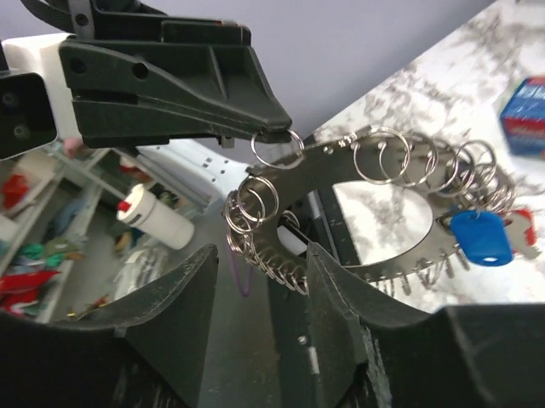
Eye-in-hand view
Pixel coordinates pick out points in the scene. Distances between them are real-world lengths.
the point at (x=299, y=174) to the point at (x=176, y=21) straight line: 116 millimetres
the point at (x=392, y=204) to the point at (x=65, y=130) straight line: 425 millimetres
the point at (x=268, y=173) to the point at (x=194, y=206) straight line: 736 millimetres
